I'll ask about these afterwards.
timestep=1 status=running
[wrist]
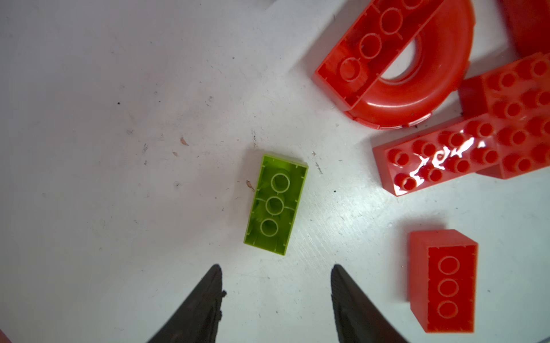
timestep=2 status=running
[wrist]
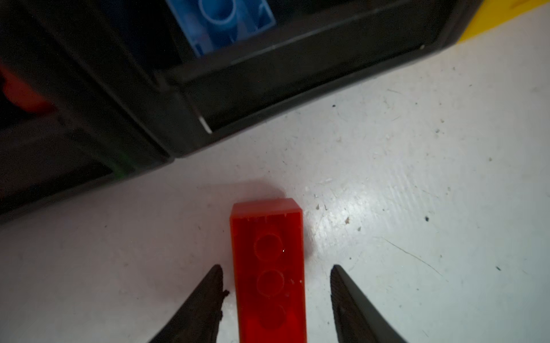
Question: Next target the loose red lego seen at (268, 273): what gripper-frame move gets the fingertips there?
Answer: 3 millimeters to the left / 7 millimeters up / 2 millimeters back

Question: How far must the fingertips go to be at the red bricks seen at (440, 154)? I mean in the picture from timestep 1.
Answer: 123 millimeters

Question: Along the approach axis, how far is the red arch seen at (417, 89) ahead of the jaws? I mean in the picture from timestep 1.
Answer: 70 millimeters

